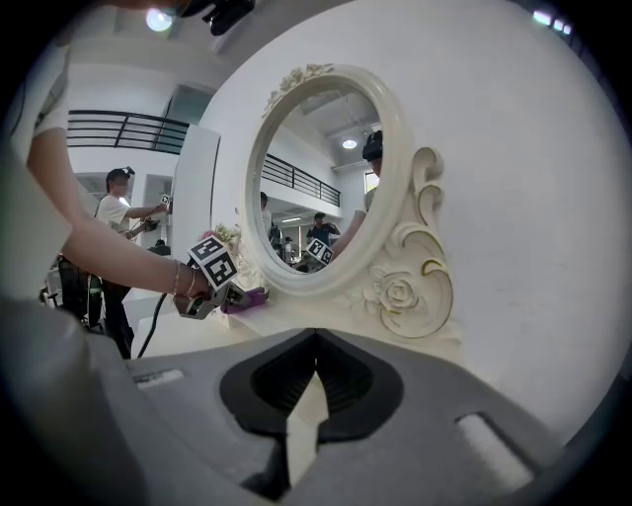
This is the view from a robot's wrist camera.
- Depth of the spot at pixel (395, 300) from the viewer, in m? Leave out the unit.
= 0.21
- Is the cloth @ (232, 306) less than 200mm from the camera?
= nope
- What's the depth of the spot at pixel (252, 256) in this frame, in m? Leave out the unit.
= 0.46
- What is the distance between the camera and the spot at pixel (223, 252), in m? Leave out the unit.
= 0.25
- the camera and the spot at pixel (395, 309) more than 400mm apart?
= nope
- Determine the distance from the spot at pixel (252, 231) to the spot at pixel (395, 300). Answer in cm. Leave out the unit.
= 46
